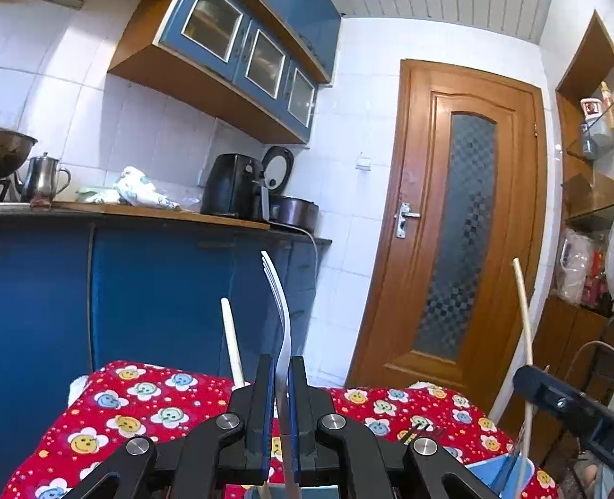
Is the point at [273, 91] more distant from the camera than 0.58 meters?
yes
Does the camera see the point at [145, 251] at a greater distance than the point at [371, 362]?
no
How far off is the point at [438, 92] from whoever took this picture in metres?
1.34 meters
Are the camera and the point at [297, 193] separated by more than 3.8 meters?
no
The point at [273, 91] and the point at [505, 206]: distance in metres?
1.24 meters
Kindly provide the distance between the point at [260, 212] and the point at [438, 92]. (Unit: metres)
1.19 meters
